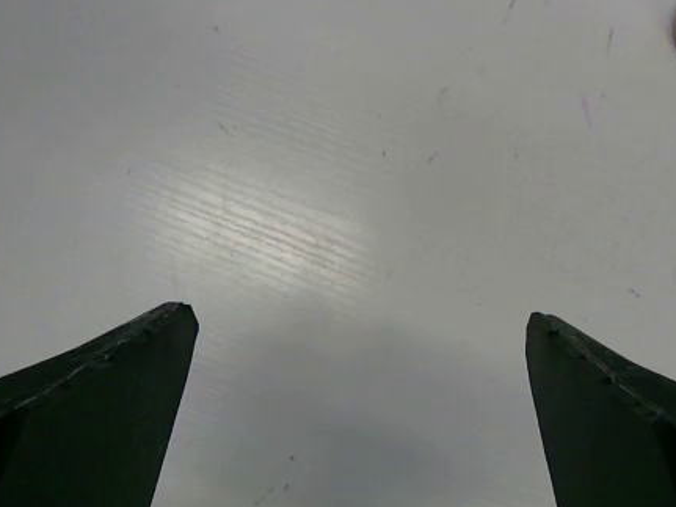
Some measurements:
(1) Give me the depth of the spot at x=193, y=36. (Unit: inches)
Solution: Around 13.6 in
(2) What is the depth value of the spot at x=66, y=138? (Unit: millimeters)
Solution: Around 338 mm
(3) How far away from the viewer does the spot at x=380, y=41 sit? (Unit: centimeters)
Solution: Around 35.2 cm
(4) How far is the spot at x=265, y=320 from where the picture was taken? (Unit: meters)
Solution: Around 0.337 m
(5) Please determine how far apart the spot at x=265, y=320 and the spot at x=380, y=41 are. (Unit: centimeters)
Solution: Around 17.1 cm
